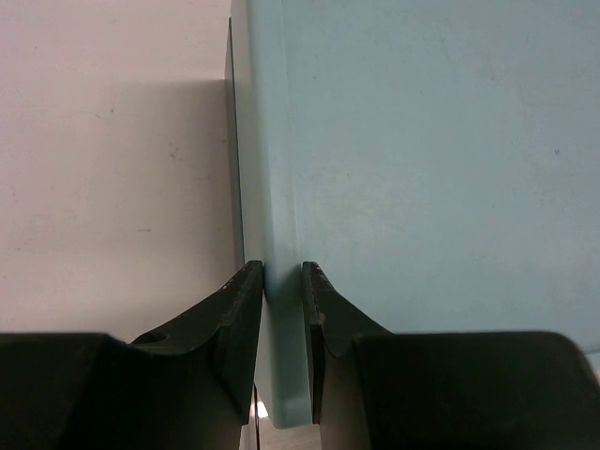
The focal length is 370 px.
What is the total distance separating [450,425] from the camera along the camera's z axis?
30 mm

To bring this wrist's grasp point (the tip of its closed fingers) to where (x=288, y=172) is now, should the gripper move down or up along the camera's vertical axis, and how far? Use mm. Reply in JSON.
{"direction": "up", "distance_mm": 38}

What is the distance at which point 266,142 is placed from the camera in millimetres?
139

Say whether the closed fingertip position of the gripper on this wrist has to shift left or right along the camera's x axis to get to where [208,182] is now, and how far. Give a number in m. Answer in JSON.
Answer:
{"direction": "left", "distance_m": 0.072}

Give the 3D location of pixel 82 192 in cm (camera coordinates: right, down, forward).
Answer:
(-17.0, -2.9, 28.2)

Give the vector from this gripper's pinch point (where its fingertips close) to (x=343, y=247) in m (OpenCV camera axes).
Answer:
(0.027, -0.008, 0.039)

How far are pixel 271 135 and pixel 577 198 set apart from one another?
0.630 feet

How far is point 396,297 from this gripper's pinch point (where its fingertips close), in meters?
0.07

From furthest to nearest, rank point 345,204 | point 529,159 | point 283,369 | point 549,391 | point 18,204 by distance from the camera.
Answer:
point 18,204 > point 529,159 > point 345,204 > point 283,369 > point 549,391

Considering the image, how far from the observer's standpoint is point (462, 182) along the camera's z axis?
20.4 centimetres

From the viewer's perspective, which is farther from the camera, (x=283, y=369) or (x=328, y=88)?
(x=328, y=88)

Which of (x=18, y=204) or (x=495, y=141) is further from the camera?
(x=18, y=204)

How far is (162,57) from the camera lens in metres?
0.31

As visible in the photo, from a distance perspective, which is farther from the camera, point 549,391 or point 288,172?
point 288,172

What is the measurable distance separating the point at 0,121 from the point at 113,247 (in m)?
0.13

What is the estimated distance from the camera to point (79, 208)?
11.02 inches

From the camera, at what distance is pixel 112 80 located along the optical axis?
0.29m

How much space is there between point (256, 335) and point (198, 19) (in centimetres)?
30.6

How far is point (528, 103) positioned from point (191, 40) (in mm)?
265

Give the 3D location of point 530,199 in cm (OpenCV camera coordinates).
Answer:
(13.0, -1.8, 20.8)

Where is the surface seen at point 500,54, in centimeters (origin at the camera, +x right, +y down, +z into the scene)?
(11.8, -10.5, 21.7)

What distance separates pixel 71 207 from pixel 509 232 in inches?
11.92

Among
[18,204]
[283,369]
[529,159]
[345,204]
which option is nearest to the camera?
[283,369]

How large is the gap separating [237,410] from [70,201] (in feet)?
0.87

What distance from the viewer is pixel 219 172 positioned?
1.010 ft

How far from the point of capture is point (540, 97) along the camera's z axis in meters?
0.22

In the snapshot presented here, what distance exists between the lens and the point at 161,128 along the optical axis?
300 mm
